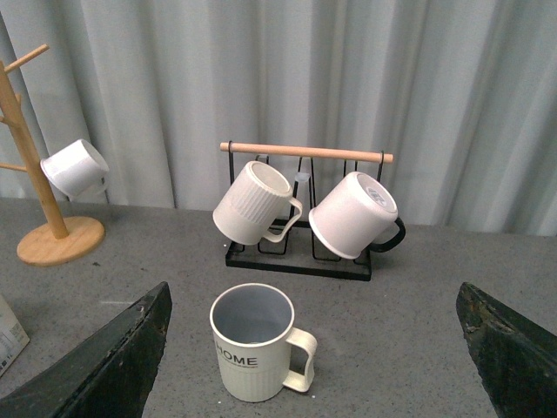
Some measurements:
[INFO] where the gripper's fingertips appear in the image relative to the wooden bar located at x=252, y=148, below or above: below
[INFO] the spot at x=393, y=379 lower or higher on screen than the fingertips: lower
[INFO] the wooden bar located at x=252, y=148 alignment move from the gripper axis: 4.8 centimetres to the left, 10.4 centimetres down
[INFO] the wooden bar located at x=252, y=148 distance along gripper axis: 41.4 centimetres
